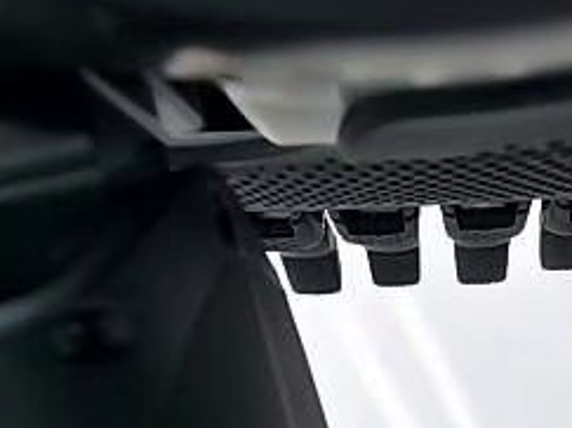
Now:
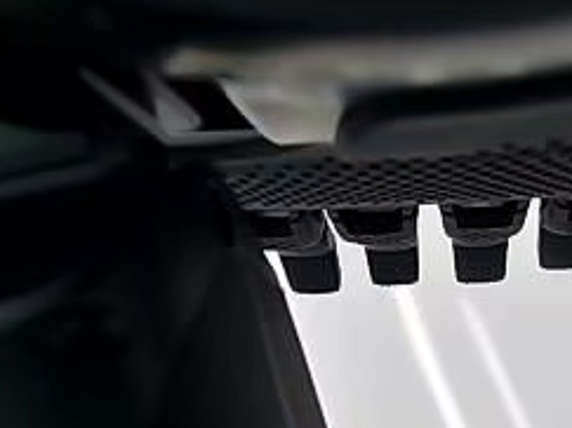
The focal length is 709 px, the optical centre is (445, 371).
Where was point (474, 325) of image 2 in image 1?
hidden
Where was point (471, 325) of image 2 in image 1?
hidden
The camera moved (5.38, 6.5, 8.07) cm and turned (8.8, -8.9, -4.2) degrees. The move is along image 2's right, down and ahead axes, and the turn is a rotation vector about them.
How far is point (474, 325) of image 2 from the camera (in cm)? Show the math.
In image 1: hidden, so can't triangulate
Depth ≈ 66.0 cm
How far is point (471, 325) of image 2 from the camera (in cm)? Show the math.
In image 1: hidden, so can't triangulate
Depth ≈ 66.1 cm
